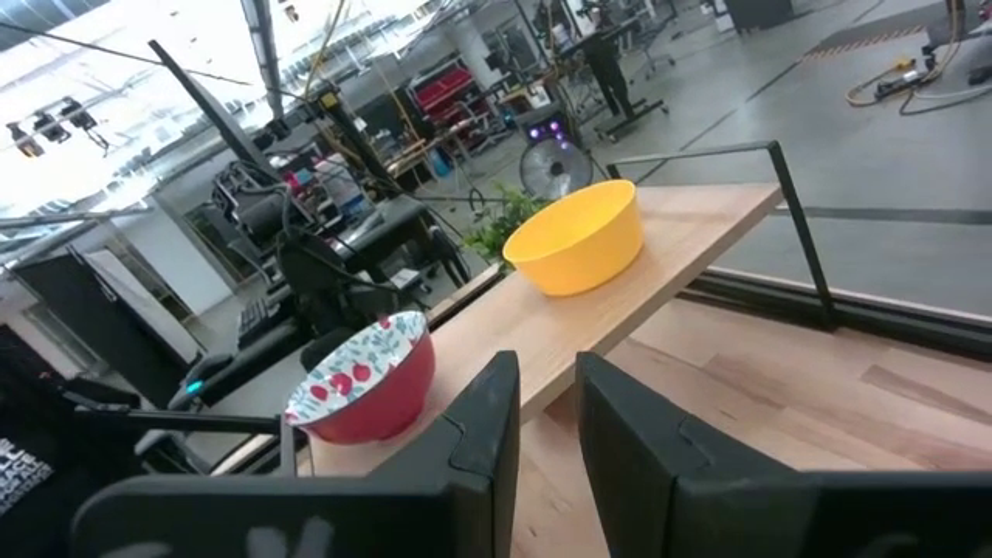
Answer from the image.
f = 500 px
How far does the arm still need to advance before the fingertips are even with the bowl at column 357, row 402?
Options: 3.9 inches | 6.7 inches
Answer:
6.7 inches
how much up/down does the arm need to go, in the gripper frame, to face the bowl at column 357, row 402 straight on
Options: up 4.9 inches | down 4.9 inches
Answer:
down 4.9 inches
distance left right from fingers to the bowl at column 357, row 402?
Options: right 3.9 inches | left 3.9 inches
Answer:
left 3.9 inches
